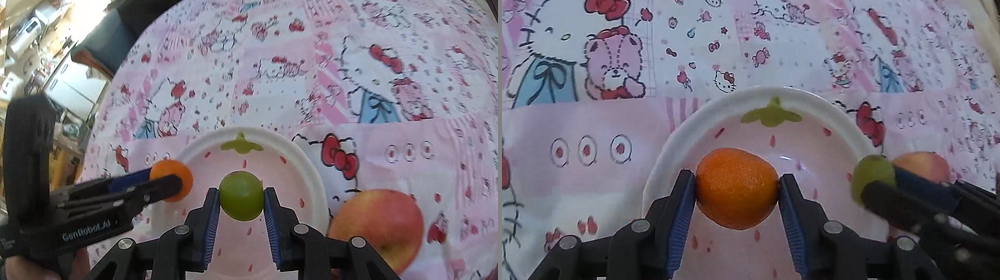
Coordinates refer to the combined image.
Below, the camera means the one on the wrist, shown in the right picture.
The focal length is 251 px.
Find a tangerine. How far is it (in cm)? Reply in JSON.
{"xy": [736, 188], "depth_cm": 10.4}
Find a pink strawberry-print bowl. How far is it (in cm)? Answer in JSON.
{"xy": [670, 164], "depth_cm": 14.7}
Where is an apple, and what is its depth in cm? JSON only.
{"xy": [928, 166], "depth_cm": 16.8}
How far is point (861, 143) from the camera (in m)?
0.198
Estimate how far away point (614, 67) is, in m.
0.152
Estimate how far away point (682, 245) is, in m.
0.081
